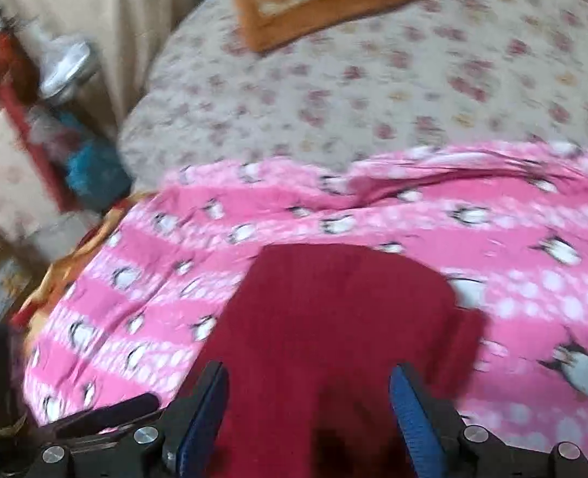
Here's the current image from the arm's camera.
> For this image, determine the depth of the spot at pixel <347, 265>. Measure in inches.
Around 10.5in
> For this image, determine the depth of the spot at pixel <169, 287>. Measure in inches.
Around 22.0in
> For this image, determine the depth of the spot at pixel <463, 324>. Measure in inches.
Around 8.0in
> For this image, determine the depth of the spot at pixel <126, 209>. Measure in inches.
Around 28.3in
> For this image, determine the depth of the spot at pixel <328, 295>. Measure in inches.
Around 9.9in
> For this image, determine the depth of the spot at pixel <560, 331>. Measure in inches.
Around 7.2in
